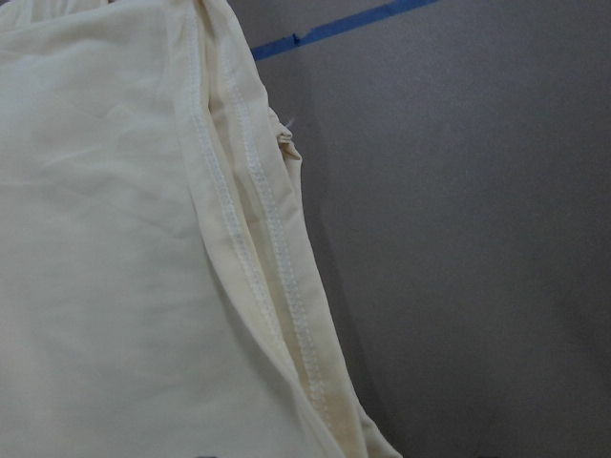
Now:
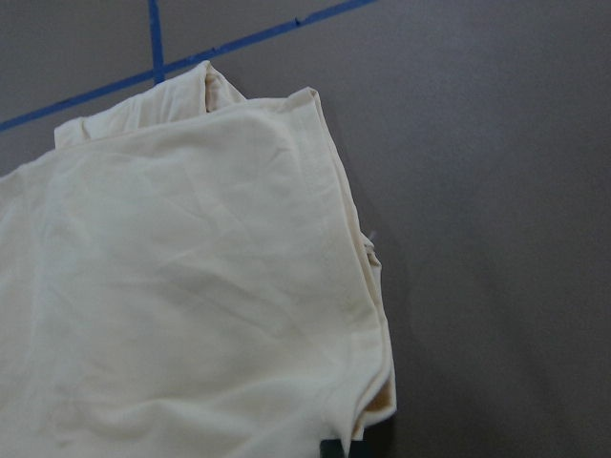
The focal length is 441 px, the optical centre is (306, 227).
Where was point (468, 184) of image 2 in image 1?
[553, 290]
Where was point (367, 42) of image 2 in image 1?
[393, 69]
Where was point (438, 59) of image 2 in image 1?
[496, 97]
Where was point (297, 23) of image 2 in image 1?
[295, 41]
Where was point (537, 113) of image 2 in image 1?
out of view
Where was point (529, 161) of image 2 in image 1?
out of view
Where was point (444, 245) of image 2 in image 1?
[524, 387]
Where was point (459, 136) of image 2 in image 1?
[535, 215]
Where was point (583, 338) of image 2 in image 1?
out of view
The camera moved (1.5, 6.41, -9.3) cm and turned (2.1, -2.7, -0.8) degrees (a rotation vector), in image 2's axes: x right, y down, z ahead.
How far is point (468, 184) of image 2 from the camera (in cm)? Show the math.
Same point in image 1: (553, 290)
Lens distortion: small
With the camera's turn undone = (553, 290) rotated by (-2.1, 2.7, 0.8) degrees = (582, 312)
Parallax in y = 312 − 184 = 128 px
Pixels from centre = 312 − 227 = 85 px
Depth = (focal length × move down − pixels from centre × move ahead) / parallax = (441 × 6.41 − 85 × (-9.3)) / 128 = (2826.81 − (-790.5)) / 128 = 3617.31 / 128 = 28.3 cm
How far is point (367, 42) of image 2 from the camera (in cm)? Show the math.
Same point in image 1: (393, 69)
Lens distortion: small
With the camera's turn undone = (393, 69) rotated by (-2.1, 2.7, 0.8) degrees = (416, 87)
Parallax in x = 416 − 367 = 49 px
Pixels from centre = 416 − 306 = 110 px
Depth = (focal length × move right − pixels from centre × move ahead) / parallax = (441 × 1.5 − 110 × (-9.3)) / 49 = (661.5 − (-1023)) / 49 = 1684.5 / 49 = 34.4 cm
